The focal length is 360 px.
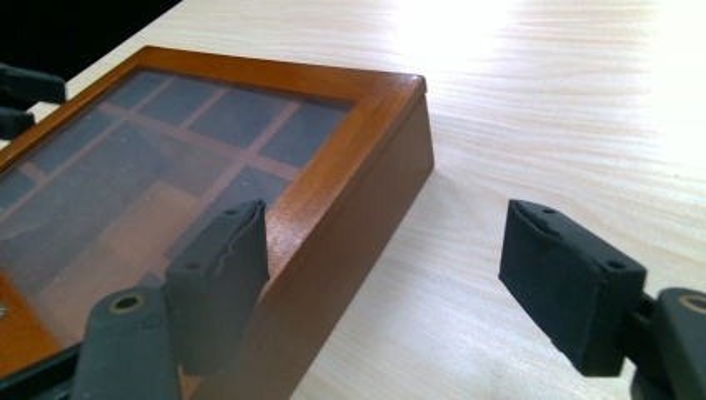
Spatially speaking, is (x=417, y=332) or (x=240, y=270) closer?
(x=240, y=270)

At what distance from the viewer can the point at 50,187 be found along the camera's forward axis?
219 mm

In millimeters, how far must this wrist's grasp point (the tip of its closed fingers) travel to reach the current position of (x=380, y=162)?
57

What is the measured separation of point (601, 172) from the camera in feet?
0.598

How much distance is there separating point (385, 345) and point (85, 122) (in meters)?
0.261

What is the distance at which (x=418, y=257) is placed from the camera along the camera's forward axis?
0.181 m

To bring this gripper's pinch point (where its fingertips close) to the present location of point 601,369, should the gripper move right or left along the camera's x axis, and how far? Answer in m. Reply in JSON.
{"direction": "right", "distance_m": 0.039}

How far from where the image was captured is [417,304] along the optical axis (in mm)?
167

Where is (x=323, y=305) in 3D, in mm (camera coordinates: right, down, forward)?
(-12, 46, 158)

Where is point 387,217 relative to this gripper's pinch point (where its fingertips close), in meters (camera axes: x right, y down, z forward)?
(0.009, 0.000, 0.069)

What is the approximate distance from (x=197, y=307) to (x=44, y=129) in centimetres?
28.7

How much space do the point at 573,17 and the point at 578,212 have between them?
179mm

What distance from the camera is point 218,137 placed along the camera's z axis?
20.2 cm

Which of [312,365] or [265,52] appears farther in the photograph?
[265,52]

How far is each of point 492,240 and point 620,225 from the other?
56mm

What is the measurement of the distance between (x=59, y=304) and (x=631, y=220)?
25.7 cm

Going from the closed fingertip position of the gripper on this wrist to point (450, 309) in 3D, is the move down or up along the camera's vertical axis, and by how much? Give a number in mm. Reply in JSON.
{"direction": "down", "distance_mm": 40}

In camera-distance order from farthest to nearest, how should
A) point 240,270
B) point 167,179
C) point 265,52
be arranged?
point 265,52
point 167,179
point 240,270

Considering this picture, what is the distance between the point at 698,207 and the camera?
0.523 feet

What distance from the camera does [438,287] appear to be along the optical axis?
0.553 ft

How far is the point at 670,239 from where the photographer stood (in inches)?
6.08

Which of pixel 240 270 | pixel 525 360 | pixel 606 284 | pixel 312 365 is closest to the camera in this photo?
pixel 606 284

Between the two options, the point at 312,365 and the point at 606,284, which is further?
the point at 312,365

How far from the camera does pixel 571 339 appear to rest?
0.072m

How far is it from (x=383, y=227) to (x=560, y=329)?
0.112 meters

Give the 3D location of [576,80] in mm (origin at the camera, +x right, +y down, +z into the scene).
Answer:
(142, -76, 226)

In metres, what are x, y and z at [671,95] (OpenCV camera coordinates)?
(0.178, -0.059, 0.200)
